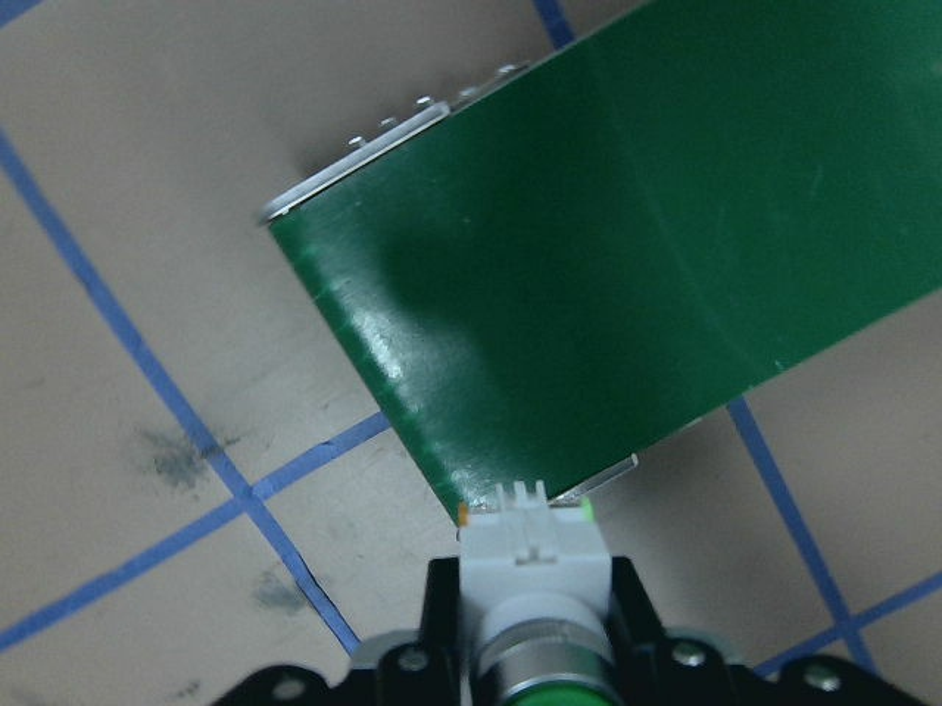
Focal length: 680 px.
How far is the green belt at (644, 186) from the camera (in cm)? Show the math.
Actual span ≈ 14.9 cm
Edge pixels: (566, 48), (758, 384)
Span in the image = √((758 - 566)² + (384 - 48)²) = 387 px
Depth = focal length × actual span / span in the image = 680 × 14.9 / 387 = 26.2 cm
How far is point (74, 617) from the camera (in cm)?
36.3
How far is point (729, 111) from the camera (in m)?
0.250
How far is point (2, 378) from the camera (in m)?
0.331
